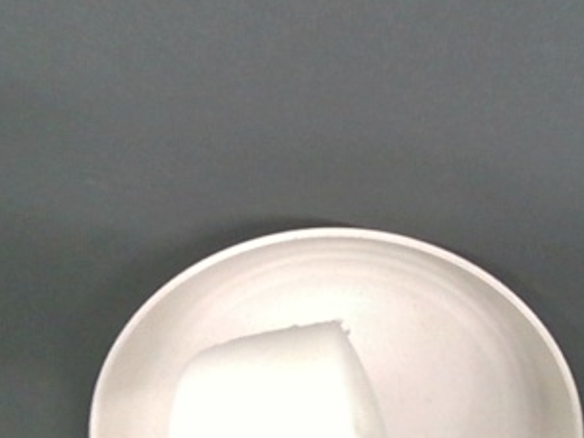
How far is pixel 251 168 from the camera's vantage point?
0.962 feet

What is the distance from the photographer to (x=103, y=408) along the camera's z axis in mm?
303

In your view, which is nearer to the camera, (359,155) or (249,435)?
(249,435)

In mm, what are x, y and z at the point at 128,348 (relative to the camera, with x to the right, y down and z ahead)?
(-64, 51, 297)

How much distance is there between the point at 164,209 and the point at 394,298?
97 millimetres

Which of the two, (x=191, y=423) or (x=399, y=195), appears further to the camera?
(x=399, y=195)

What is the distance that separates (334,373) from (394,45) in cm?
16.6

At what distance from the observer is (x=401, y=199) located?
0.955 feet

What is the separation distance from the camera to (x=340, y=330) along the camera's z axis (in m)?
0.15

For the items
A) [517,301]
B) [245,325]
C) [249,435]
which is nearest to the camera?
[249,435]

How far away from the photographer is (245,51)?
0.28 m

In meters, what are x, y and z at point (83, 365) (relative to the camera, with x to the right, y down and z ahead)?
(-0.088, 0.063, 0.325)

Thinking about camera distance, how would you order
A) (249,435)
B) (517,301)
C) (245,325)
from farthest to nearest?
(245,325) > (517,301) > (249,435)

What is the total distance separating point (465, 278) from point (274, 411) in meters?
0.17

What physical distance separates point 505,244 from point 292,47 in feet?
0.37

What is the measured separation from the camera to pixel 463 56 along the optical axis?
27.3 centimetres

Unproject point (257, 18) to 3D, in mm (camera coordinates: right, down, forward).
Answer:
(-12, -72, 277)

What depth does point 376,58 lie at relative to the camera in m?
0.28

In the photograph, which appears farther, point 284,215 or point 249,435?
point 284,215

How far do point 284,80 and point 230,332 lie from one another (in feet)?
0.34

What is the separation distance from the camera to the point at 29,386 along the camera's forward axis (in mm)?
330

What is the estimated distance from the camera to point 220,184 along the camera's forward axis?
0.30 m

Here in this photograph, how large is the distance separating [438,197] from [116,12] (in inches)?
5.40
